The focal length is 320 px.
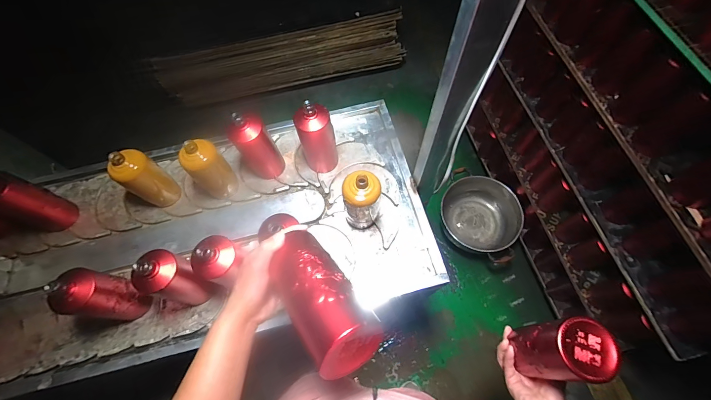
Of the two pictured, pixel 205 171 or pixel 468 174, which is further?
pixel 468 174

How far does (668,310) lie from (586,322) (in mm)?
623

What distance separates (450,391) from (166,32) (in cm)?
205.4

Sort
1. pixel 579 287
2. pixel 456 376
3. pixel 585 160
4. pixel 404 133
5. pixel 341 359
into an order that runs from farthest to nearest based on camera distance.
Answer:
pixel 404 133, pixel 456 376, pixel 579 287, pixel 585 160, pixel 341 359

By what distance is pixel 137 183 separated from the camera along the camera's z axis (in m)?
0.772

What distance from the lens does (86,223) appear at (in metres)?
0.845

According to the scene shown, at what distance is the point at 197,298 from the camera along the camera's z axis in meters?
0.694

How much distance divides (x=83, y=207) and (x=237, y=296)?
728mm

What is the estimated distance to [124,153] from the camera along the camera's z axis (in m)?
0.714

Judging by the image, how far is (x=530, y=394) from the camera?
0.520m

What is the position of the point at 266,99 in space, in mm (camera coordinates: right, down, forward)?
(-507, -576, 1860)

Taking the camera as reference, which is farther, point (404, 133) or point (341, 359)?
point (404, 133)

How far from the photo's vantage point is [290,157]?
0.895 meters

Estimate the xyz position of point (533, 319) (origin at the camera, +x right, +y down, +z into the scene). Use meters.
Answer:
(0.778, 0.519, 1.397)

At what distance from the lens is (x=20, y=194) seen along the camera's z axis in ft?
2.400

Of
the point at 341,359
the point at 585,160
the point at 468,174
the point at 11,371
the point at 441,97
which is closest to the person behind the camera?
the point at 341,359

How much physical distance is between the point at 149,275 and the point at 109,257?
35.8 centimetres

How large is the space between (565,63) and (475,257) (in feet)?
2.789

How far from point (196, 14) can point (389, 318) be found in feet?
5.460

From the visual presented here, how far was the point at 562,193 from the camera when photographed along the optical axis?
1.155 meters

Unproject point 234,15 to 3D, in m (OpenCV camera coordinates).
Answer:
(-0.584, -0.897, 1.575)

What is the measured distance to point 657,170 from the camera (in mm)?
731

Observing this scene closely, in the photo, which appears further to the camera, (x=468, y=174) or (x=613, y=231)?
(x=468, y=174)
